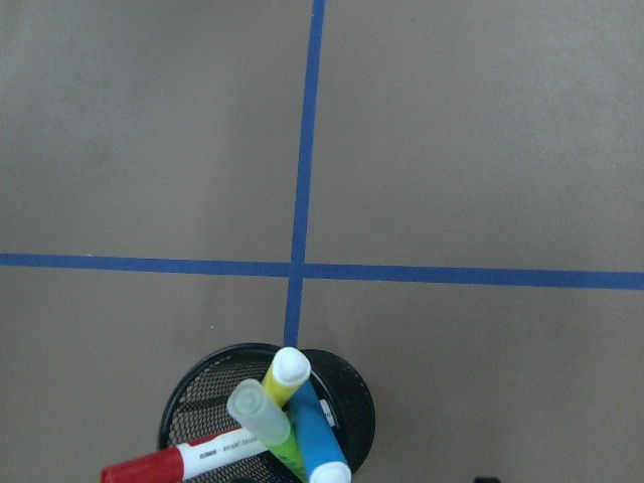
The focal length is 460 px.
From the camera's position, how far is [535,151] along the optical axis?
291 mm

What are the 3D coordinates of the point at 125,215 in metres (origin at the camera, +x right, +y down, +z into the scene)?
(-0.153, -0.019, 0.361)

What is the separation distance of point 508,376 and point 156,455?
0.631ft

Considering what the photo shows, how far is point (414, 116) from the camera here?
1.039 ft

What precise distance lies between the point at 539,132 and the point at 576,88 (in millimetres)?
37

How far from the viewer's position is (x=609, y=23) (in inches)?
11.70

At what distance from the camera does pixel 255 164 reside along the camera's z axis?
34.1 cm

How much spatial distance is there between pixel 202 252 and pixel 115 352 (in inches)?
3.83

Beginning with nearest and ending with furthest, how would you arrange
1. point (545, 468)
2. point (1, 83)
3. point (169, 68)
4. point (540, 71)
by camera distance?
point (545, 468)
point (540, 71)
point (169, 68)
point (1, 83)

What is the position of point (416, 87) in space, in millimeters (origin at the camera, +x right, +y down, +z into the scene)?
(65, -106, 321)

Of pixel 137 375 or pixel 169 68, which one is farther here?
pixel 169 68

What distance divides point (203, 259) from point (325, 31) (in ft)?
0.634

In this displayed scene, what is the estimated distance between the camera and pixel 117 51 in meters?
0.402

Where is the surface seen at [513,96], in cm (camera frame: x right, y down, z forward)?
(12.5, -9.4, 30.2)

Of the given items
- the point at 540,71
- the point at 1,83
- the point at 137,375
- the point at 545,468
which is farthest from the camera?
the point at 1,83

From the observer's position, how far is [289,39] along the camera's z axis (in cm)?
35.8

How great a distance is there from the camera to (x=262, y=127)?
34.7cm

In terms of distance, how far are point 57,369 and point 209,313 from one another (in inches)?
5.10

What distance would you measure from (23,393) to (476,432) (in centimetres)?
32.5

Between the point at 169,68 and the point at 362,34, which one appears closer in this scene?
the point at 362,34

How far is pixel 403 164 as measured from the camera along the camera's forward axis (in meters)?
0.311

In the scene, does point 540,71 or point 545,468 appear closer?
point 545,468

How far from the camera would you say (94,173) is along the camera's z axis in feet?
1.240
